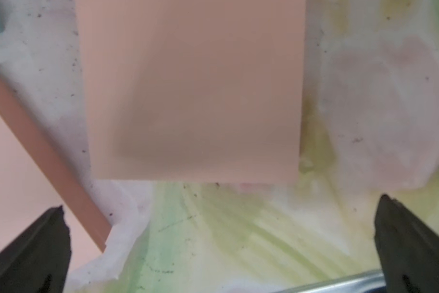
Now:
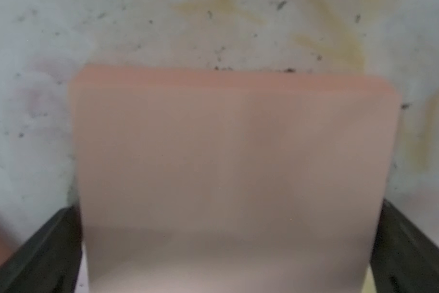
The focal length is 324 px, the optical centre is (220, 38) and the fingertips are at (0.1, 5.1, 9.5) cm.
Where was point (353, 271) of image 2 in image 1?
[292, 116]
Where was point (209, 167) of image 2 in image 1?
[172, 18]
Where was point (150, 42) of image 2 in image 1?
out of view
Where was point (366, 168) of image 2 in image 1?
[289, 17]
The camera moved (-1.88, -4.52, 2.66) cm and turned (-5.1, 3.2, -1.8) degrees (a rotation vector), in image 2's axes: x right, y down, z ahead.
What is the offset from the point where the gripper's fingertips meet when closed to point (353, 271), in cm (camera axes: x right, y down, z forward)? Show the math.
In image 1: (292, 116)
Lens distortion: small
Without the rotation = (292, 116) rotated by (5.1, -3.2, 1.8) degrees = (270, 87)
Disparity in y = 87 − 271 = -184 px
Pixels from centre = 87 − 38 = 49 px
Depth = (focal length × move down − pixels from centre × move ahead) / disparity = (324 × (-4.52) − 49 × 2.66) / (-184) = (-1464.48 − 130.34) / (-184) = -1594.82 / (-184) = 8.7 cm
Right of the camera ≈ 3.6 cm
Down from the camera ≈ 5.8 cm
From the fingertips = (right, down, depth) − fingertips = (3.6, 5.8, 8.7) − (0.1, 5.1, 9.5) = (3.5, 0.7, -0.8) cm
Is that point where the fingertips would close? maybe
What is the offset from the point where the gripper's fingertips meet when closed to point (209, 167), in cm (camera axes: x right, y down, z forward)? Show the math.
In image 1: (172, 18)
Lens distortion: small
Without the rotation = (172, 18) rotated by (5.1, -3.2, 1.8) degrees = (154, -13)
Disparity in y = -13 − 167 = -180 px
Pixels from centre = -13 − 38 = -51 px
Depth = (focal length × move down − pixels from centre × move ahead) / disparity = (324 × (-4.52) − (-51) × 2.66) / (-180) = (-1464.48 − (-135.66)) / (-180) = -1328.82 / (-180) = 7.4 cm
Right of the camera ≈ -0.2 cm
Down from the camera ≈ 2.7 cm
From the fingertips = (right, down, depth) − fingertips = (-0.2, 2.7, 7.4) − (0.1, 5.1, 9.5) = (-0.3, -2.4, -2.1) cm
Is that point where the fingertips would close? no
